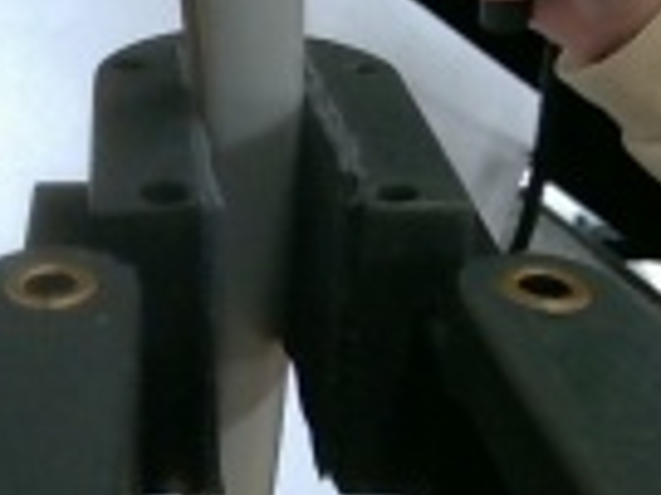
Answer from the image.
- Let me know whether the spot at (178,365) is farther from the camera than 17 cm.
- No.
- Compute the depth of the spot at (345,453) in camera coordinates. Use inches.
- Roughly 4 in.
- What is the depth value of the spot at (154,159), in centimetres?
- Roughly 9 cm.
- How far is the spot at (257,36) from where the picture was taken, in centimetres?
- Roughly 9 cm.
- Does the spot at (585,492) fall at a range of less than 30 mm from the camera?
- No.
